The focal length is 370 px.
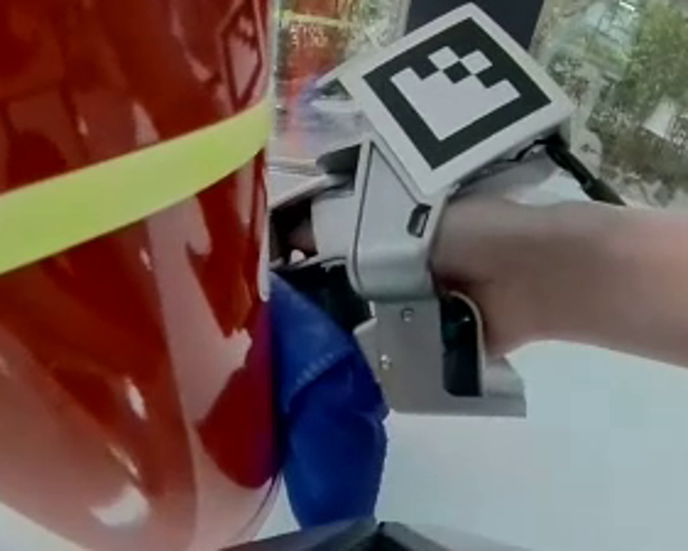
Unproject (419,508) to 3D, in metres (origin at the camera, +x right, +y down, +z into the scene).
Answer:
(0.046, 0.143, 0.196)

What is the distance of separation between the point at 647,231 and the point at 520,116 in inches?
2.31

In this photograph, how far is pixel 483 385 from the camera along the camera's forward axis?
136mm

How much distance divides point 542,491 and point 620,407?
0.442 feet

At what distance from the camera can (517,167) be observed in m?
0.148

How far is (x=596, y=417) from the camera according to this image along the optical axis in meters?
0.260

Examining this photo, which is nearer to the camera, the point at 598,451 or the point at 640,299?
the point at 640,299

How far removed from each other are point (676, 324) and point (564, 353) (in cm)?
24.0

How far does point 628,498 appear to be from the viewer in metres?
0.204

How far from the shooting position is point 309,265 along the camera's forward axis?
16.7 cm

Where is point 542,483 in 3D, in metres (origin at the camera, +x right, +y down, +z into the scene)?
(0.141, 0.144, 0.212)

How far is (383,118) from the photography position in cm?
13.2

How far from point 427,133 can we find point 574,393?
0.274m

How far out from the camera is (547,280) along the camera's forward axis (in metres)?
0.127

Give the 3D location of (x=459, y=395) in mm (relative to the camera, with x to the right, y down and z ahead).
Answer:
(46, 47, 136)

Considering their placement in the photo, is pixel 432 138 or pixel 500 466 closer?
pixel 432 138

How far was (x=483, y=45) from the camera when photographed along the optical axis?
0.127 m

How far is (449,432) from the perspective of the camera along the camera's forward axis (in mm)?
240

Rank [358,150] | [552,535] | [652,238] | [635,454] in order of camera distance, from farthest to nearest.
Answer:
[635,454] > [552,535] > [358,150] > [652,238]

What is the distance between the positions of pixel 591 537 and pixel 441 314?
212 mm

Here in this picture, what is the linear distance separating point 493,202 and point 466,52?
5.8 centimetres

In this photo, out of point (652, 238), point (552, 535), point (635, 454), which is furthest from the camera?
point (635, 454)

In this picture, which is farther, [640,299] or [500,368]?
[500,368]
